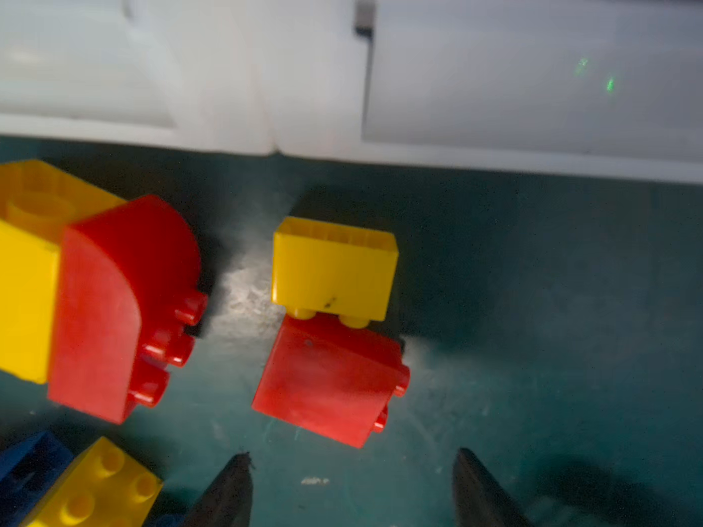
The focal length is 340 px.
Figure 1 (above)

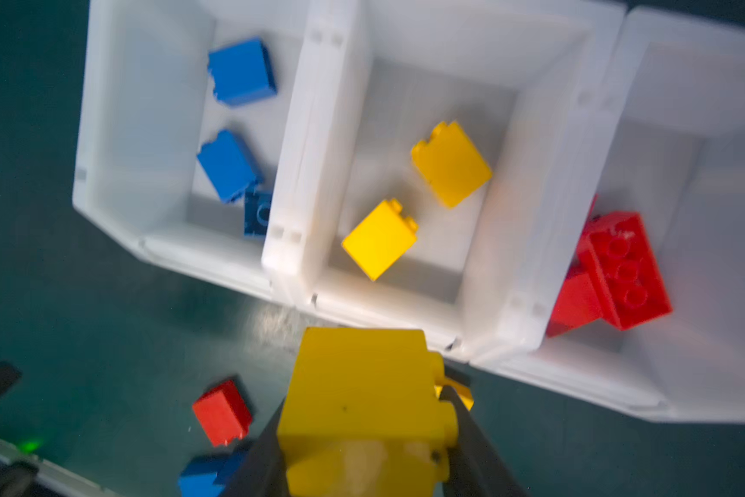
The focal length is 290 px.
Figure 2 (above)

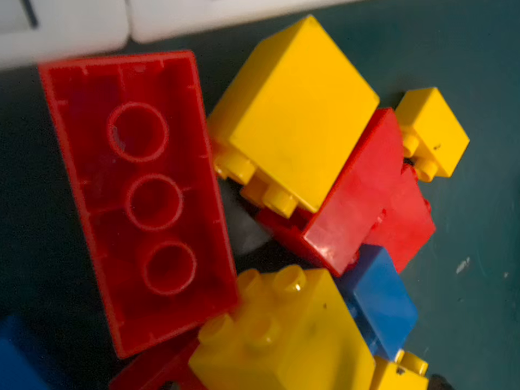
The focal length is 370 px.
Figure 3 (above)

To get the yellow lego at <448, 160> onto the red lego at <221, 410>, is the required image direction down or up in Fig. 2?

down

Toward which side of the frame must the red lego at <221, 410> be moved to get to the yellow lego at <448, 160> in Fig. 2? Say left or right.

right

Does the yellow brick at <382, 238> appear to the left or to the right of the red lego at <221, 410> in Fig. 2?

right

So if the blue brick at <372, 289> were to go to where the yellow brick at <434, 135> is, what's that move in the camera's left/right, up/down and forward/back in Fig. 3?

right by 2.9 centimeters, up by 4.9 centimeters and forward by 2.6 centimeters

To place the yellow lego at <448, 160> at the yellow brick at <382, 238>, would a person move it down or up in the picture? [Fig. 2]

down

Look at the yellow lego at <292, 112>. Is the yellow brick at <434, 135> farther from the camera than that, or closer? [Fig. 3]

farther

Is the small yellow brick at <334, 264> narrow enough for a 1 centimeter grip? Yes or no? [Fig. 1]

no

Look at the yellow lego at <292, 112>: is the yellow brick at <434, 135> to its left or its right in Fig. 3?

right

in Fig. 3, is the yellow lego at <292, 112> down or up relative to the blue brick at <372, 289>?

up

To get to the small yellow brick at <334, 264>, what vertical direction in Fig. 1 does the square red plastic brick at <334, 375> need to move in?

up

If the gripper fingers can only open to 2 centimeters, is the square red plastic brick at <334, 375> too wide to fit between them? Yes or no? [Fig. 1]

yes

